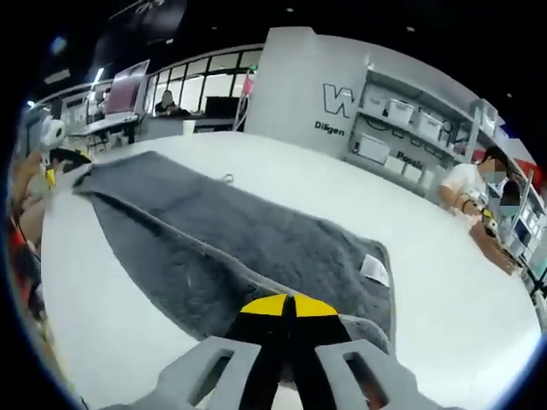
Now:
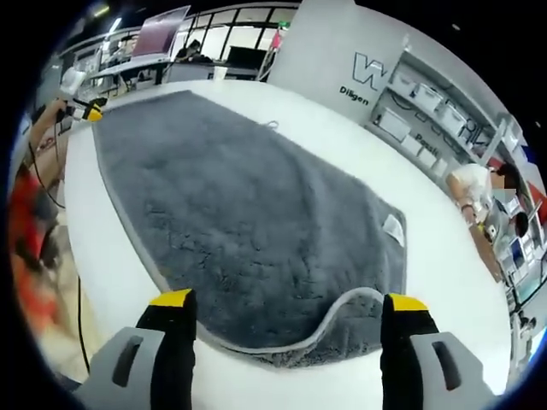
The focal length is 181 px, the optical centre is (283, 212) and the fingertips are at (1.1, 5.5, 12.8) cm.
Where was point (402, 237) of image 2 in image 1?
[386, 275]
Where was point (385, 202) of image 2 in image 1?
[361, 239]
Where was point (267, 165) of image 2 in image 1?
[219, 220]
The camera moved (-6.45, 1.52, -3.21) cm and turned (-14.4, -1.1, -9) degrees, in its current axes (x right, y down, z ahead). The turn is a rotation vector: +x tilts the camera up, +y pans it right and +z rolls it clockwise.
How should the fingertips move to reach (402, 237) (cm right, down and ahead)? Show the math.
In image 1: (386, 275)
Lens distortion: too large to triangulate
Depth: about 25.2 cm
Right of the camera: about 19.9 cm
Down from the camera: about 4.2 cm
Offset = (right, down, depth) - fingertips = (19.9, 4.2, 25.2) - (1.1, 5.5, 12.8) = (18.8, -1.3, 12.4) cm
Between the fingers? no
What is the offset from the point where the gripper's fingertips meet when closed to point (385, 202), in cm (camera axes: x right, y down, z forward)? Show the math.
In image 1: (361, 239)
Lens distortion: too large to triangulate
Depth: about 30.3 cm
Right of the camera: about 19.4 cm
Down from the camera: about -1.8 cm
Offset = (right, down, depth) - fingertips = (19.4, -1.8, 30.3) - (1.1, 5.5, 12.8) = (18.3, -7.3, 17.5) cm
Between the fingers? no
